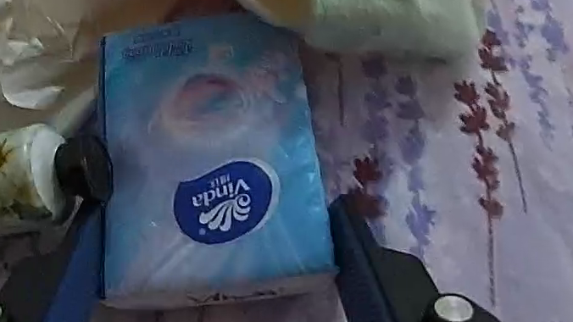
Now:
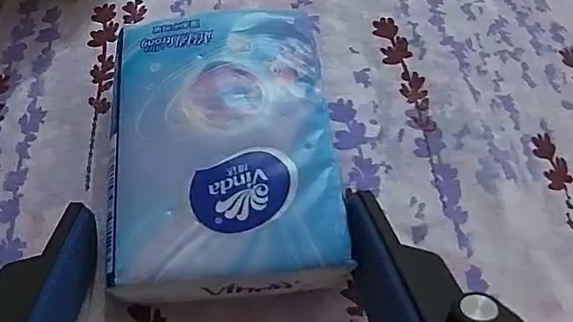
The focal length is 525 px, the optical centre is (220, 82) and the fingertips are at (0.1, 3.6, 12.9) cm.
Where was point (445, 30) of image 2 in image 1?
out of view
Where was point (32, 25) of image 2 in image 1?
[384, 94]
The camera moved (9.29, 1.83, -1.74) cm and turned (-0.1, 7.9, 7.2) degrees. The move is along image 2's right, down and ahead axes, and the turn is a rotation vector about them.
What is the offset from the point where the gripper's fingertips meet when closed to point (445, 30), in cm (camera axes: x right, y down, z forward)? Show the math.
Match in image 1: out of view, so can't triangulate
Estimated depth ≈ 16.0 cm
Right of the camera ≈ 7.4 cm
Down from the camera ≈ -1.7 cm
From the fingertips = (right, down, depth) − fingertips = (7.4, -1.7, 16.0) − (0.1, 3.6, 12.9) = (7.3, -5.3, 3.1) cm
Between the fingers? no
